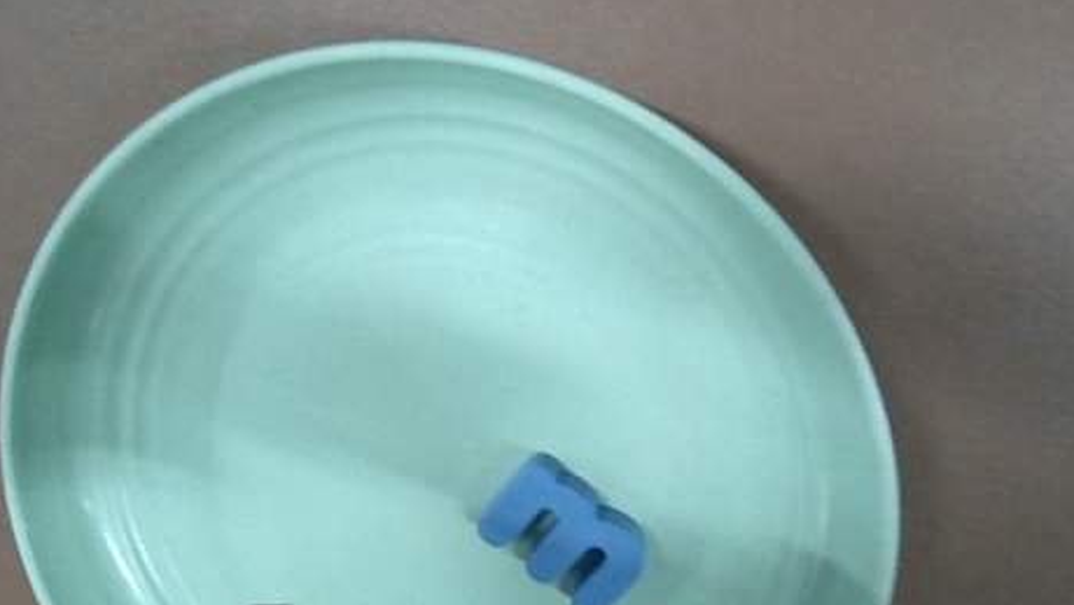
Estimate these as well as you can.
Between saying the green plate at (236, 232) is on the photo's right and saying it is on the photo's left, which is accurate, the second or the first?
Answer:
the second
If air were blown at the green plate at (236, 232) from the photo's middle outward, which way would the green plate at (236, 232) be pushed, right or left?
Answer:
left
